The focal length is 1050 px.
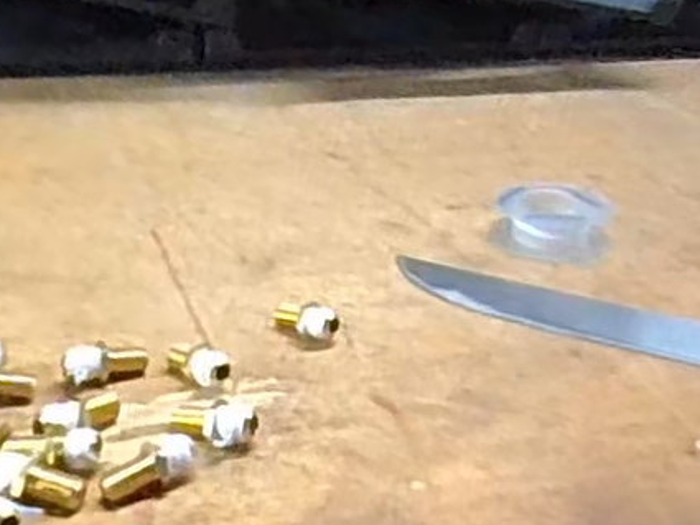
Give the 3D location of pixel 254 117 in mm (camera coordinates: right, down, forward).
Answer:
(-63, -97, 711)

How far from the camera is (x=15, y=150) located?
2.059ft

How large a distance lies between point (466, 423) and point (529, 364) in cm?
5.0

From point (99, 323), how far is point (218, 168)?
0.643ft

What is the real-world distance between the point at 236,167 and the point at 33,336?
0.219 metres

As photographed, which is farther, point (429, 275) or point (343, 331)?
point (429, 275)

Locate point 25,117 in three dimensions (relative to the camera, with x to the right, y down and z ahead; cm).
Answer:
(-20.2, -9.3, 68.8)

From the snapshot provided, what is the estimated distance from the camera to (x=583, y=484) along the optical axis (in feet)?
1.113

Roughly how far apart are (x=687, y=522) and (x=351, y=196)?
30.1 centimetres

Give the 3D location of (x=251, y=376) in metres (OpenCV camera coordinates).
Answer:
(-0.035, 0.041, 0.400)

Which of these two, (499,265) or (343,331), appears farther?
(499,265)

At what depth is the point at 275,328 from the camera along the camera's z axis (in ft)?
1.424

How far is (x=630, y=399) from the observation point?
384 millimetres

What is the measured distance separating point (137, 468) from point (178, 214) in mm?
236

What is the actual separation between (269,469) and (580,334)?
0.151m

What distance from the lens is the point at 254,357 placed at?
0.413 m

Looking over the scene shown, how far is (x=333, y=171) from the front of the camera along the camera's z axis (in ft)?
2.018

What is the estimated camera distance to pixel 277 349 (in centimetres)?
41.9

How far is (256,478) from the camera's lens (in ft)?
1.126

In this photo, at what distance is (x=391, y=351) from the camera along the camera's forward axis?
1.379ft
